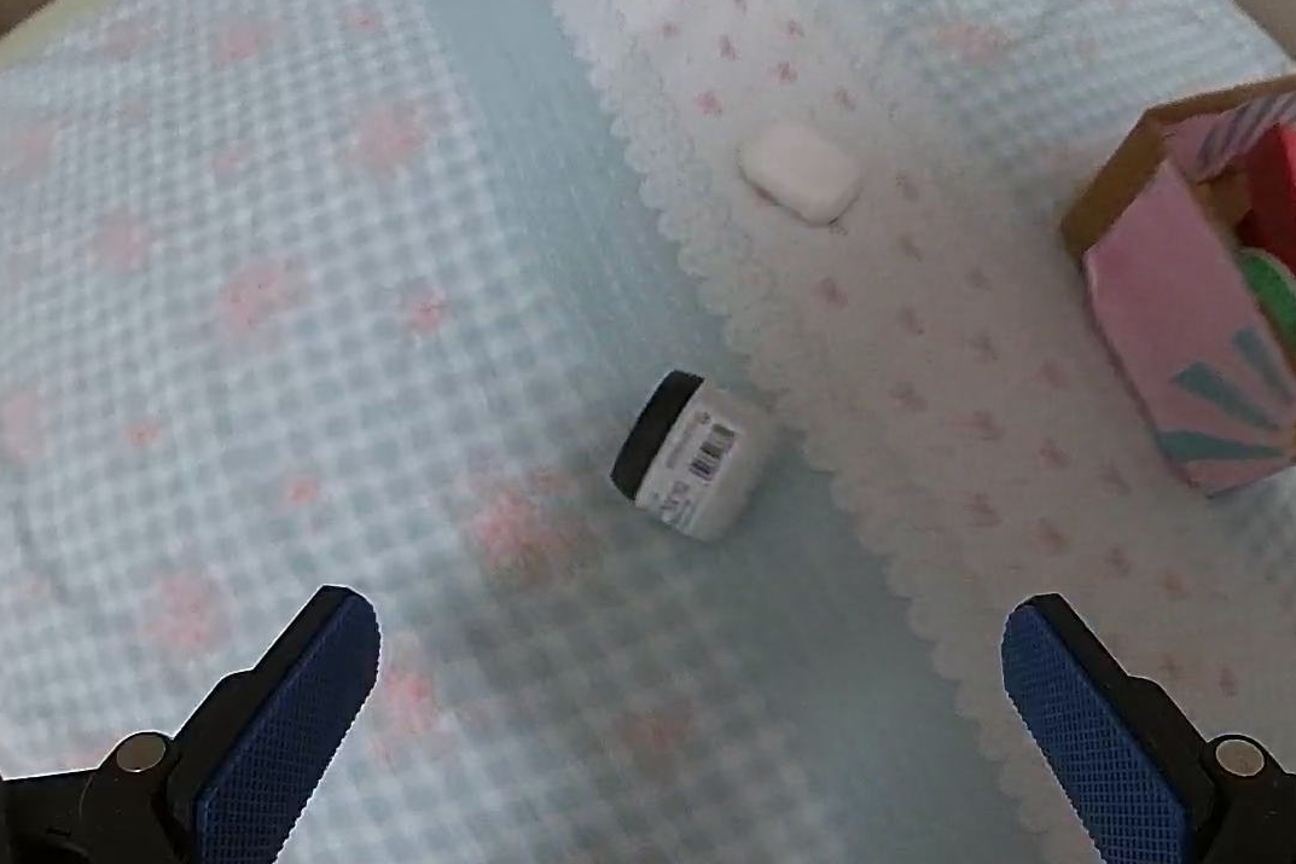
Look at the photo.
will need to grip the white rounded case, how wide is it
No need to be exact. ~6 centimeters
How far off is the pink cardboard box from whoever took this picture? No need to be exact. ~29 centimeters
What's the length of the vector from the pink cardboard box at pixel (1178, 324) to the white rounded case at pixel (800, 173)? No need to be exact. ~20 centimeters
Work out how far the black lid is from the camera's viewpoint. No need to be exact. ~27 centimeters
